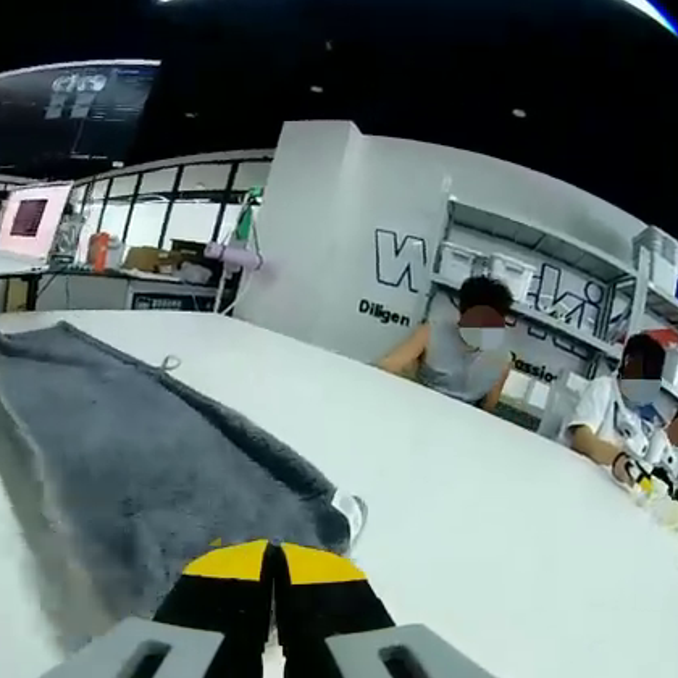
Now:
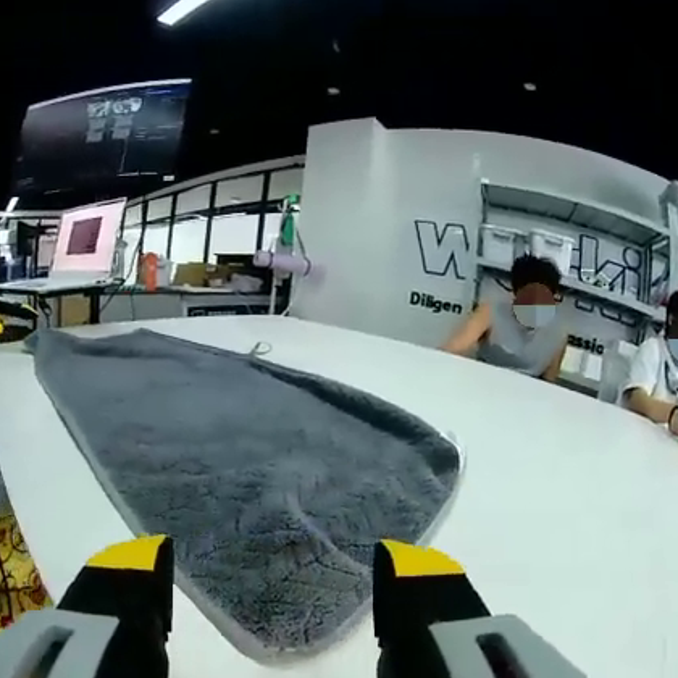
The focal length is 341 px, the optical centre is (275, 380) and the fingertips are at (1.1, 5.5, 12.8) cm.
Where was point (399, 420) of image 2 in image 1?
[297, 471]
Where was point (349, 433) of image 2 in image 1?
[241, 479]
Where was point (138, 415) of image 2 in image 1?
[36, 433]
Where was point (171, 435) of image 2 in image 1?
[62, 461]
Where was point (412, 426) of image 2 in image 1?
[309, 480]
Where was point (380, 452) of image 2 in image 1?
[268, 506]
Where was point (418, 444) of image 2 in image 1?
[312, 501]
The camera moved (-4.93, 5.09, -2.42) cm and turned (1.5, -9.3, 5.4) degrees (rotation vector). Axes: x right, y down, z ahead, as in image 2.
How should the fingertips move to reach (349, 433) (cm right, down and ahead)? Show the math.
Match in image 1: (241, 479)
Lens distortion: small
With the camera's turn undone = (241, 479) rotated by (-1.5, 9.3, -5.4) degrees = (306, 489)
Parallax in y = 489 − 433 = 56 px
Pixels from centre = 489 − 380 = 109 px
Depth = (focal length × move down − pixels from centre × move ahead) / parallax = (341 × 5.09 − 109 × (-2.42)) / 56 = (1735.69 − (-263.78)) / 56 = 1999.47 / 56 = 35.7 cm
Right of the camera ≈ 7.9 cm
Down from the camera ≈ 5.7 cm
Offset = (right, down, depth) − fingertips = (7.9, 5.7, 35.7) − (1.1, 5.5, 12.8) = (6.8, 0.2, 22.9) cm
Is that point where the fingertips would close? no
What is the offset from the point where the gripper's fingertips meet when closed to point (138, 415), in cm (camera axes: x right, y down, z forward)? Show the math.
Match in image 1: (36, 433)
Lens distortion: too large to triangulate
Depth ≈ 34.3 cm
Right of the camera ≈ -14.8 cm
Down from the camera ≈ 3.8 cm
Offset = (right, down, depth) − fingertips = (-14.8, 3.8, 34.3) − (1.1, 5.5, 12.8) = (-15.9, -1.7, 21.5) cm
Is that point where the fingertips would close? no
